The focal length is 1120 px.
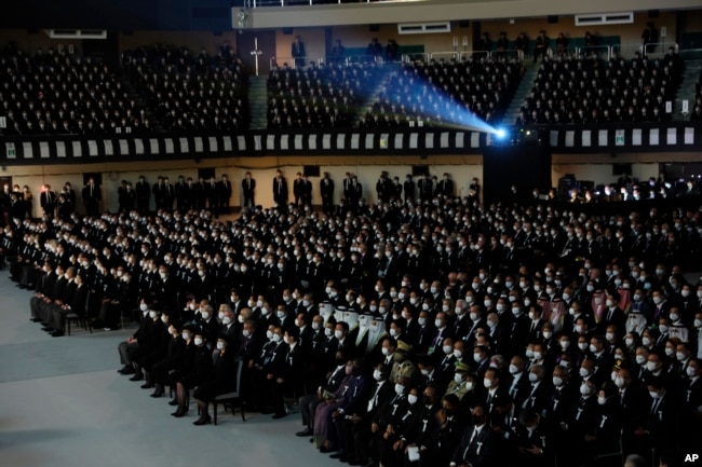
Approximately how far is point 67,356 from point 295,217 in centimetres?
1039

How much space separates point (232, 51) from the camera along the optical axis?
44031 mm

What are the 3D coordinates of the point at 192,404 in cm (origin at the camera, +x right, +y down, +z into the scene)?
(-238, 259, 1691)

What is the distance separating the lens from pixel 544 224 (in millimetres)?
25359

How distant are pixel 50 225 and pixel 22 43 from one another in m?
14.0

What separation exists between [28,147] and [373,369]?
2383 cm

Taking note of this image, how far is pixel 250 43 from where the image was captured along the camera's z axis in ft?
147

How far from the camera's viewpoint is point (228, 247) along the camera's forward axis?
25344 mm

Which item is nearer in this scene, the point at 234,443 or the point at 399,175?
the point at 234,443

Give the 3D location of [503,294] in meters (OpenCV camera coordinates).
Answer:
(2.42, 0.97, 17.73)

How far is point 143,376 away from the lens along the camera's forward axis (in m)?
18.5

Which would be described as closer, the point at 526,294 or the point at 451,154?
the point at 526,294

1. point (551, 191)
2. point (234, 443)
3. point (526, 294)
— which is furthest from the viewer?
point (551, 191)

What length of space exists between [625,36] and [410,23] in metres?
7.98

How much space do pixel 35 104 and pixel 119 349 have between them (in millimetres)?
19769

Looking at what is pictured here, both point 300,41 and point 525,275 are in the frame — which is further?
point 300,41

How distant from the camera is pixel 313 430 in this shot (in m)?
14.9

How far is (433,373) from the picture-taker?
1438 centimetres

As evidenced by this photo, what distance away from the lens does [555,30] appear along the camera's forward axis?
42.6 meters

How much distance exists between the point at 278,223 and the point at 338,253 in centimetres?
605

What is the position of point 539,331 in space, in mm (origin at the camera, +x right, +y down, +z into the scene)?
(2725, 1421, 16219)

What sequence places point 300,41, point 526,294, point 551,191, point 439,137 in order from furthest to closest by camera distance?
point 300,41, point 439,137, point 551,191, point 526,294

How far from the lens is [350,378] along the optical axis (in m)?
14.6
